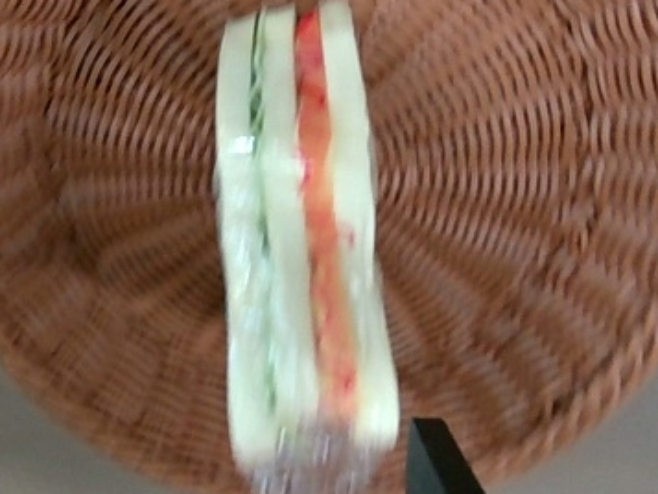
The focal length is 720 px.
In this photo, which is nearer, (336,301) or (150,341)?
(336,301)

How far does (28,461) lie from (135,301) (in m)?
0.12

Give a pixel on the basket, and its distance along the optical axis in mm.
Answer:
[32,117], 276 mm

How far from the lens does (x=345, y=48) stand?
0.24m

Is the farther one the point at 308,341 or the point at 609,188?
the point at 609,188

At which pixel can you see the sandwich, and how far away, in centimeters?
[305,247], 21.8 centimeters

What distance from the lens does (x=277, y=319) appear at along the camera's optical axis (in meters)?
0.21

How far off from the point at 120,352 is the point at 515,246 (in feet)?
0.58

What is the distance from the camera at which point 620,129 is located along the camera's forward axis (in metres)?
0.28

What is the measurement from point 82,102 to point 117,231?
2.23 inches

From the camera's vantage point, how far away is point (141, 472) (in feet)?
1.00

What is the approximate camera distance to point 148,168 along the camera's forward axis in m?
0.29

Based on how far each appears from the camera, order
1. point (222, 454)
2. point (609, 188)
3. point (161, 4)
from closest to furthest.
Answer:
point (161, 4), point (609, 188), point (222, 454)

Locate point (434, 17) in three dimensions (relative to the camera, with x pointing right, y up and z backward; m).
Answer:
(0.039, 0.086, -0.268)

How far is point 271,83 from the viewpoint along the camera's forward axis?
23.2 centimetres

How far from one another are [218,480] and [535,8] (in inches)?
9.08

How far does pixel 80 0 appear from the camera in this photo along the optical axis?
262 millimetres

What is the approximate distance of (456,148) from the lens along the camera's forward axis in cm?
29.2

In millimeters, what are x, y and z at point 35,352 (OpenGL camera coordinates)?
(-121, -44, -287)
